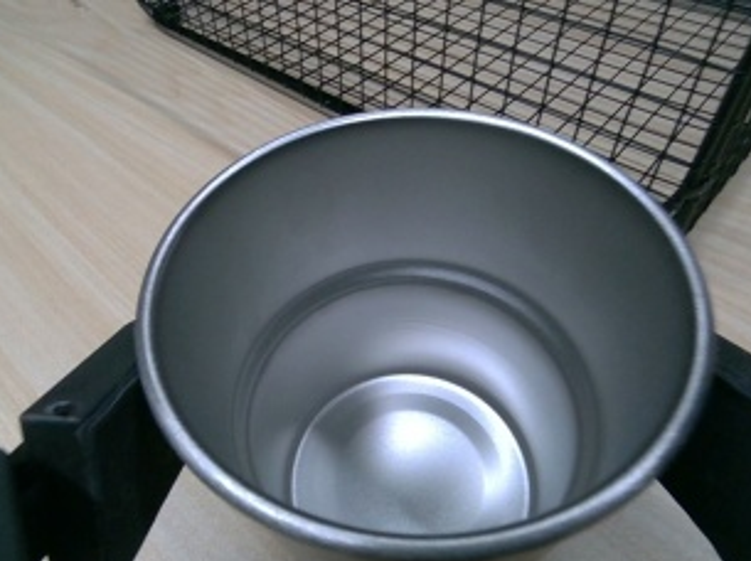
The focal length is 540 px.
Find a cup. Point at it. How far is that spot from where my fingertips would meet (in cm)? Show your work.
Where the fingertips would meet: pixel (398, 326), depth ≈ 11.2 cm
Cup: pixel (424, 343), depth ≈ 11.5 cm
Forward = object depth − fingertip depth = 11.5 − 11.2 = 0.3 cm
Right of the fingertips ≈ 0.6 cm
Down from the fingertips ≈ 0.4 cm
Distance = √(forward² + right² + down²) = √(0.3² + 0.6² + 0.4²) = 0.8 cm
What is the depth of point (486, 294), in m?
0.102
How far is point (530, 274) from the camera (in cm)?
9.4
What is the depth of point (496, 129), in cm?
8.4
